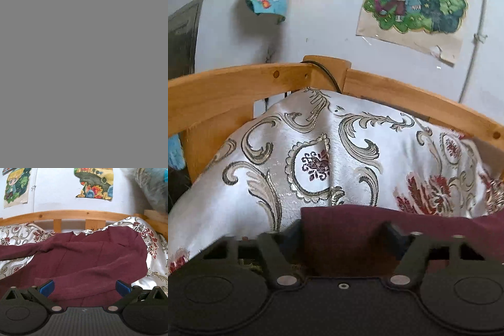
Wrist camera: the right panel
<question>Looking at this photo, what's the depth of point (423, 245)? Measure in centimeters.</question>
<answer>It's roughly 8.2 centimetres from the lens.</answer>
<question>Looking at this photo, what's the depth of the bedspread near (315, 155)? Measure in centimeters.</question>
<answer>It's roughly 20.5 centimetres from the lens.</answer>
<question>Looking at this photo, what's the depth of the wooden bed rail near (238, 85)? Measure in centimeters.</question>
<answer>It's roughly 22.3 centimetres from the lens.</answer>
